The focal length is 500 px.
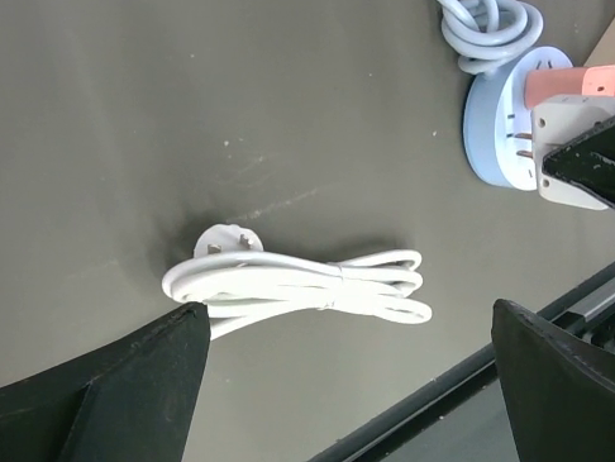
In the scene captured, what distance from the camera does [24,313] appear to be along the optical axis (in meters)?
0.237

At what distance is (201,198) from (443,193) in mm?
176

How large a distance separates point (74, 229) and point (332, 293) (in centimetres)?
13.5

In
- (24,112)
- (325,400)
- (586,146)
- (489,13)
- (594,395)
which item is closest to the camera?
(594,395)

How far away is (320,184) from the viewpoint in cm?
30.1

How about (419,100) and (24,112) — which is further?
(419,100)

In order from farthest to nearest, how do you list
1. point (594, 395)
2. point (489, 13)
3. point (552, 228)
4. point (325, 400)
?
point (552, 228)
point (325, 400)
point (489, 13)
point (594, 395)

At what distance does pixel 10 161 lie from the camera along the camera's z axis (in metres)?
0.222

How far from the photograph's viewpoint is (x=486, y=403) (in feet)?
1.415

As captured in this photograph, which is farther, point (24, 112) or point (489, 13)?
point (489, 13)

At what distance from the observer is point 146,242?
0.258 metres

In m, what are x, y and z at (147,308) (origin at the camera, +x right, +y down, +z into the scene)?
(-0.084, 0.041, 0.265)

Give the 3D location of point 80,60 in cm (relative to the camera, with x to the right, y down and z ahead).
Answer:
(-10.0, -7.5, 22.7)

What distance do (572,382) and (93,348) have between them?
232mm

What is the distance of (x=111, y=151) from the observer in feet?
0.791

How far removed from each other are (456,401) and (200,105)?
322 millimetres

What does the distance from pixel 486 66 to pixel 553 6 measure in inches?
4.39

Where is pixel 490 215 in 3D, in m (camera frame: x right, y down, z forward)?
(0.145, -0.012, 0.384)

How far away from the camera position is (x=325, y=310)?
0.323 metres

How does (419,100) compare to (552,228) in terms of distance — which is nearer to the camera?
(419,100)

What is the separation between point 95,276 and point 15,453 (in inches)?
7.61

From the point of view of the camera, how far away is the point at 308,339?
32.1 centimetres

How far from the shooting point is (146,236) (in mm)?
257
